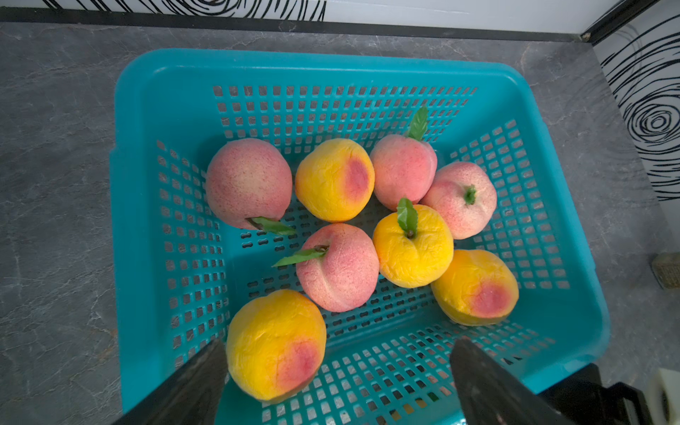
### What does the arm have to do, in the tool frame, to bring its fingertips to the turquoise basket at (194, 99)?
0.103 m to the left, then 0.080 m up, then 0.126 m forward.

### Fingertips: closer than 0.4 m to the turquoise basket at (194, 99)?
Yes.

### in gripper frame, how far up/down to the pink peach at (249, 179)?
0.030 m up.

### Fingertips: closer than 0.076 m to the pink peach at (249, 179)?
No.

